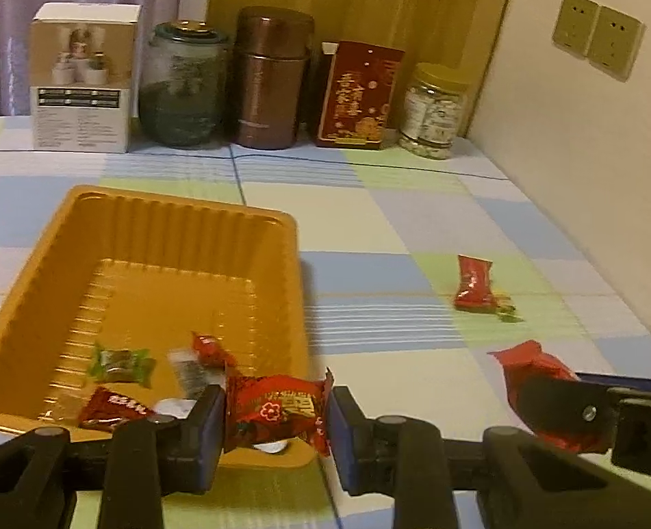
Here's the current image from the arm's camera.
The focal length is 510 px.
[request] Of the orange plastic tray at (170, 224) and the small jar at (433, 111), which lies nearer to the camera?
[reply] The orange plastic tray is nearer the lens.
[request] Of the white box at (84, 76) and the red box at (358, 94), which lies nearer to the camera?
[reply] The white box is nearer the lens.
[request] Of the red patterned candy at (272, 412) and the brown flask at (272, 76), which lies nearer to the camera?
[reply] The red patterned candy is nearer the lens.
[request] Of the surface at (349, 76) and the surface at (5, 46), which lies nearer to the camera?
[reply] The surface at (349, 76) is nearer the lens.
